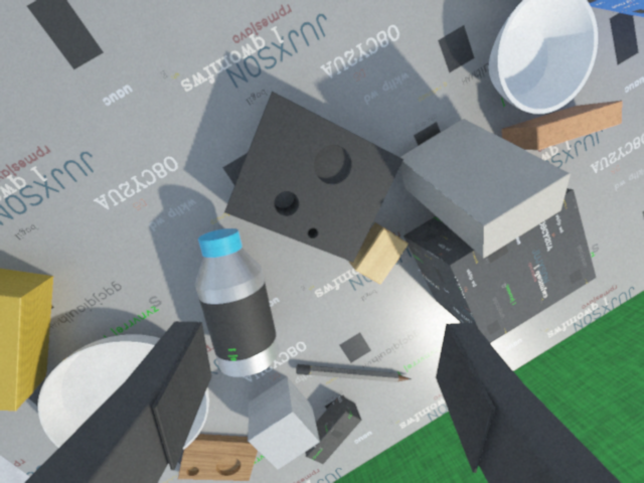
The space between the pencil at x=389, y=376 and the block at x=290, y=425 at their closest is 1 centimeter.
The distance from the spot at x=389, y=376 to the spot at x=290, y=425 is 11 centimeters.
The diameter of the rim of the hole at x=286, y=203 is 2 centimeters.
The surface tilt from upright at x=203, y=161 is 90°.
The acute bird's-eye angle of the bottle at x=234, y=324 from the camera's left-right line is 82°.
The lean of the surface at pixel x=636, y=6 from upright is 0°.
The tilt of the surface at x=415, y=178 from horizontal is 89°.
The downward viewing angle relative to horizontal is 70°.
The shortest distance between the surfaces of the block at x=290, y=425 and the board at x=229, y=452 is 2 centimeters.
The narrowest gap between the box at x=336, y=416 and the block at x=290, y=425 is 2 centimeters.
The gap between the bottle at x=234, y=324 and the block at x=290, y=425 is 5 centimeters.
